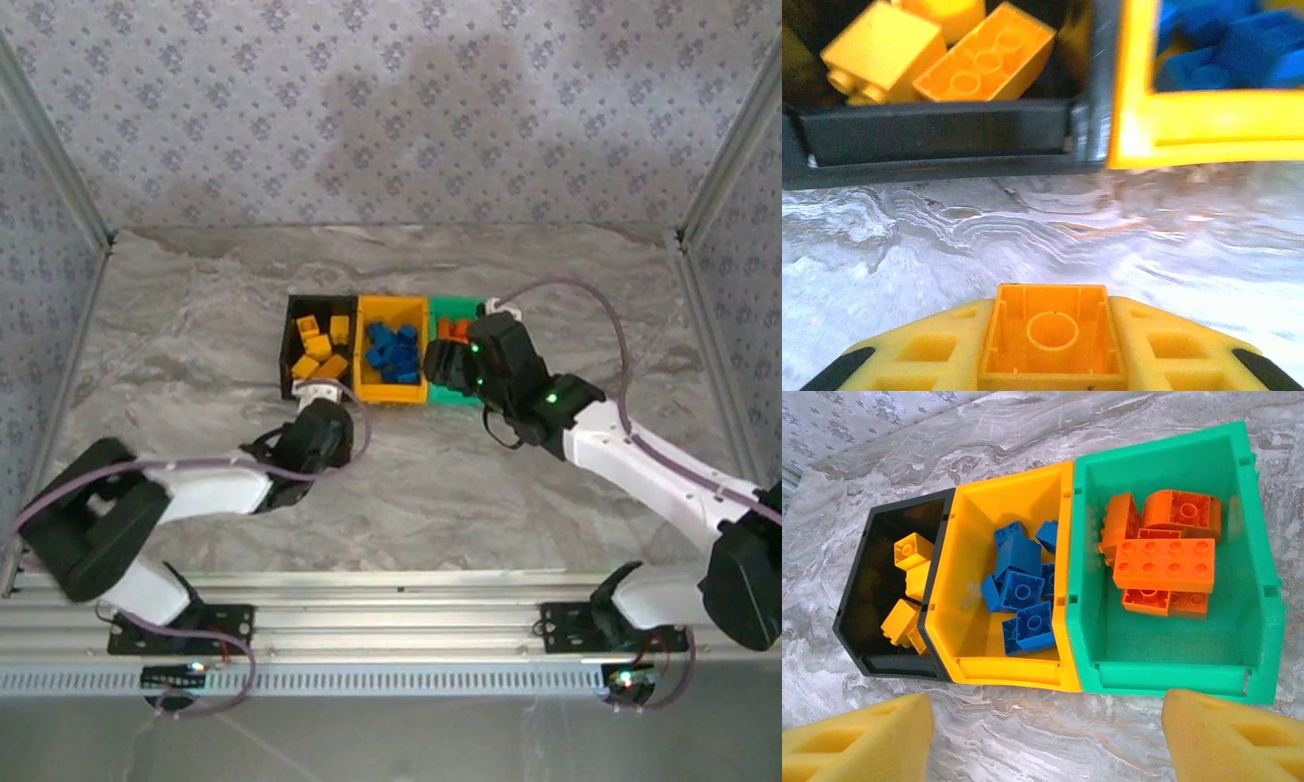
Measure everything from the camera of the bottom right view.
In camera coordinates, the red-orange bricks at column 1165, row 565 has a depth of 21.1 cm.
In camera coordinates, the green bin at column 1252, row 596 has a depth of 18.8 cm.
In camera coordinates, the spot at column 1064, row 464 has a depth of 26.3 cm.
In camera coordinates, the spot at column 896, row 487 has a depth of 49.3 cm.
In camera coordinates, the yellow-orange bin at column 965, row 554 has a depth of 29.8 cm.
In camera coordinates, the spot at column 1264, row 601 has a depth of 16.9 cm.
